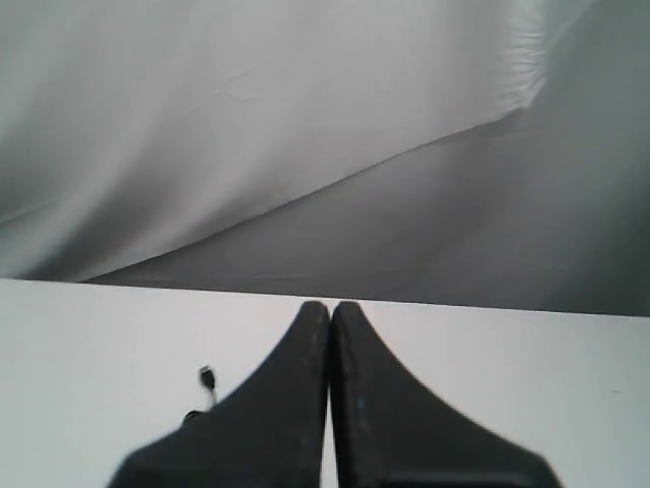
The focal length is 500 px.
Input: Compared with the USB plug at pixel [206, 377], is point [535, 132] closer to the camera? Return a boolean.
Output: false
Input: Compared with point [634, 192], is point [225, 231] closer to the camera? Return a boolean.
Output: false
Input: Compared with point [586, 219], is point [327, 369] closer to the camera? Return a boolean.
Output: true
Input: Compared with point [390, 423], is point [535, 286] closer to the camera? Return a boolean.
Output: false
